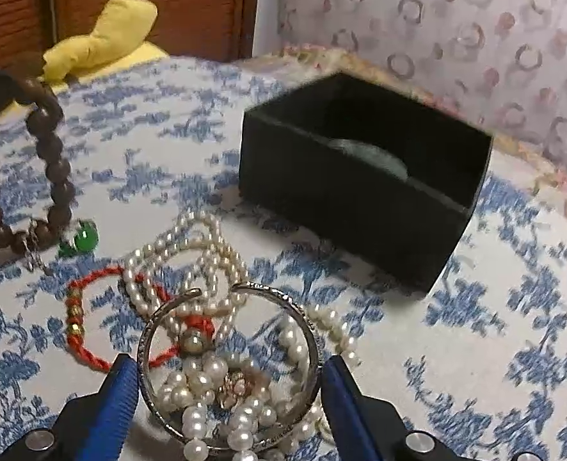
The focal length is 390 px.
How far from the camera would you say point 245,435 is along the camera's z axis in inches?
4.22

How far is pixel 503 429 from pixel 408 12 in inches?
83.01

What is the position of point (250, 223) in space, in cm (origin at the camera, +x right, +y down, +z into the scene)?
(-1.9, -0.4, 22.4)

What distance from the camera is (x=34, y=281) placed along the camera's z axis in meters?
0.17

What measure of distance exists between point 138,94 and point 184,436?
0.33 meters

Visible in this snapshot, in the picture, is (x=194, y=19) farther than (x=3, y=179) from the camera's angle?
Yes

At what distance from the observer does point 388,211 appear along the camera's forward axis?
188mm

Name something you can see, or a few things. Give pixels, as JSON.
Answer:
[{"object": "open cuff", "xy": [233, 367]}]

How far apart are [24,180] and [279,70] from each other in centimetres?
108.8

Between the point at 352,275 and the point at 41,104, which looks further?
the point at 352,275

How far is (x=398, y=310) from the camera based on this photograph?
19.1cm

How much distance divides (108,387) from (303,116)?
0.22 meters

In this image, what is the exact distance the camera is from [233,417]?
11.3 centimetres

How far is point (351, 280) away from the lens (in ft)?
0.66

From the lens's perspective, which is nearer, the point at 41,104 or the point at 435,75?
the point at 41,104

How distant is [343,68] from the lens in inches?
51.85

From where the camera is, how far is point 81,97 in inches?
13.31

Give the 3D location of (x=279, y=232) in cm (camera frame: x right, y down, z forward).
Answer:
(-0.2, 0.1, 22.2)
